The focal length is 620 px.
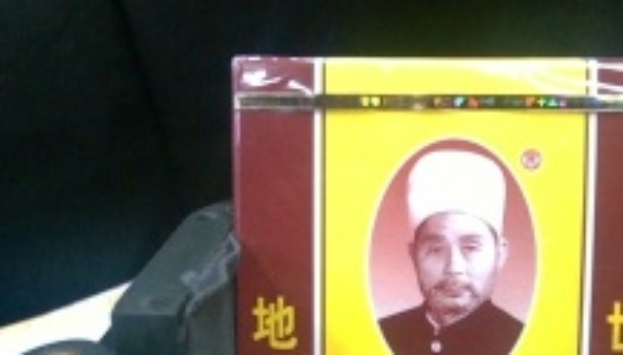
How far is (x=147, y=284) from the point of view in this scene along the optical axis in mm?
78

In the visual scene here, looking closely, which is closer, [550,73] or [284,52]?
[550,73]

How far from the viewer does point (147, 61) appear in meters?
1.082

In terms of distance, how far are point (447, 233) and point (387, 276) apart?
10mm

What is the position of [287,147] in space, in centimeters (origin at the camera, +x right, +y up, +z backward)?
(-0.3, 0.4, -8.7)

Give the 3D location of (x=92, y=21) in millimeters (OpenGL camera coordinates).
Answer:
(-338, 243, -1032)

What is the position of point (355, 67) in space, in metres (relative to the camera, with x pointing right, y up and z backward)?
(0.006, 0.015, -0.085)

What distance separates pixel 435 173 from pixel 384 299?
1.9cm

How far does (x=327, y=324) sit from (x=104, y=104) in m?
1.062

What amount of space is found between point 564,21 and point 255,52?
64.8cm

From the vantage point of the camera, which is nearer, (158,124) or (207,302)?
(207,302)

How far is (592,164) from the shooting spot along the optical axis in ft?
0.267

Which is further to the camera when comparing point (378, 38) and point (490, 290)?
point (378, 38)

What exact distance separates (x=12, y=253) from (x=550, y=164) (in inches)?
47.18

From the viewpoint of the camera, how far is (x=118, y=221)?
1.186 m

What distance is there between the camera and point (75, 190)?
112.8 cm

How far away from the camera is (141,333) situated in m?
0.071

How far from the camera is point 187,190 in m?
1.207

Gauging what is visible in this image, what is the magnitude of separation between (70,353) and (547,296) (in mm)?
60

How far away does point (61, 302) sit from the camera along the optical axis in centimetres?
122.5

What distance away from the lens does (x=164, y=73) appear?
109.7cm
